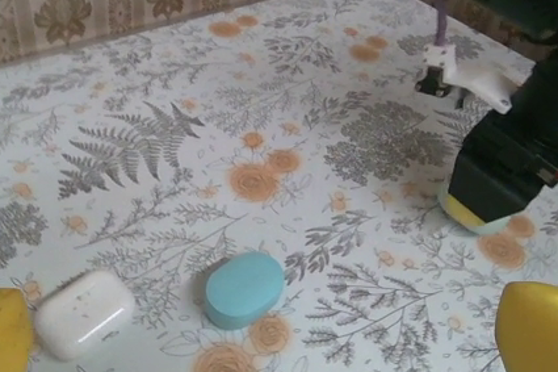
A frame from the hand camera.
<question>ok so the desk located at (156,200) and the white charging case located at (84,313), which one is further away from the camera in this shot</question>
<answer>The desk is deeper.</answer>
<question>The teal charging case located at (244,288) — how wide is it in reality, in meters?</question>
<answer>My estimate is 0.043 m.</answer>
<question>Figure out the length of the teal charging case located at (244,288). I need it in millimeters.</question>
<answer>It comes to about 63 mm.</answer>
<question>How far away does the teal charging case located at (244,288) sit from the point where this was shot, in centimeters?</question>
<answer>About 34.8 cm from the camera.</answer>
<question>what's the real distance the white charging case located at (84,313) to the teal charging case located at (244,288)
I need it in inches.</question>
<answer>Roughly 4.1 in in a straight line.</answer>
